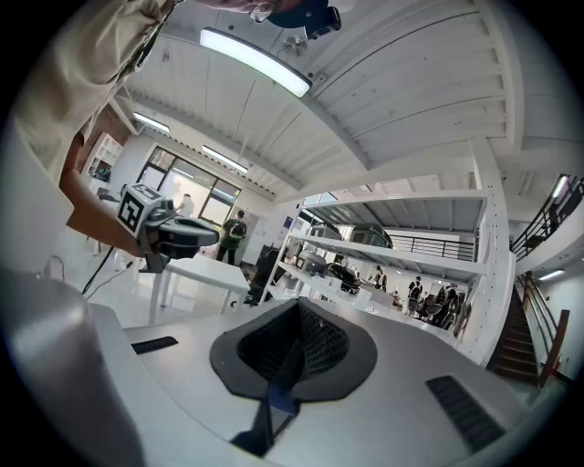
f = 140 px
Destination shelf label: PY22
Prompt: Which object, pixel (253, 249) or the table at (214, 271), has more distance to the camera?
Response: pixel (253, 249)

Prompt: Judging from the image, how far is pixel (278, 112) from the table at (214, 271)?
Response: 7.2 feet

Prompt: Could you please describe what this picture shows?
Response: A fisheye view of a bright white indoor workspace with a person holding a device on the left, shelving in the middle, several people in the background and a staircase on the right.

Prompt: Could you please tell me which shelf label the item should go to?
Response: The item should go to the shelf labelled PY22.

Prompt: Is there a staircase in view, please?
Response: Yes, there is a staircase on the right.

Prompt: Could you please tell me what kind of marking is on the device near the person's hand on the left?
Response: A black-and-white square marker pattern

